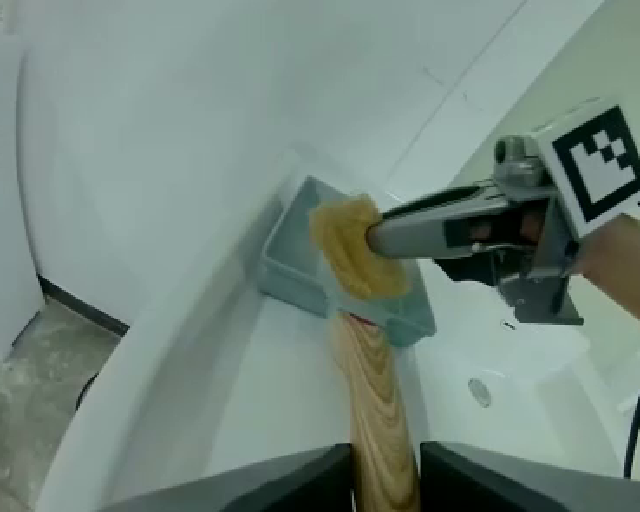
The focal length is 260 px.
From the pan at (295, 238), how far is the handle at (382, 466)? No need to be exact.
23 cm
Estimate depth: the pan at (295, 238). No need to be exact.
29 cm
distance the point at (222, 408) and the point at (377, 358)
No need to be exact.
9 cm
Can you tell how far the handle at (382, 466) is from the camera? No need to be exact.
8 cm
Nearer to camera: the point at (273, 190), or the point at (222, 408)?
The point at (222, 408)
